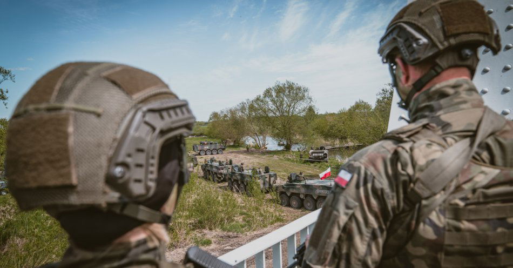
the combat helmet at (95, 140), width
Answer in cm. Maybe 21.8cm.
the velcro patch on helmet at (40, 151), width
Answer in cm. Maybe 10.4cm.
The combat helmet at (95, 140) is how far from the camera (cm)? About 48.8cm from the camera.
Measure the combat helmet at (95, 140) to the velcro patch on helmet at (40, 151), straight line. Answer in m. About 0.075m apart.
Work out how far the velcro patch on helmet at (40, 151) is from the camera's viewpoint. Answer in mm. Approximately 481mm.
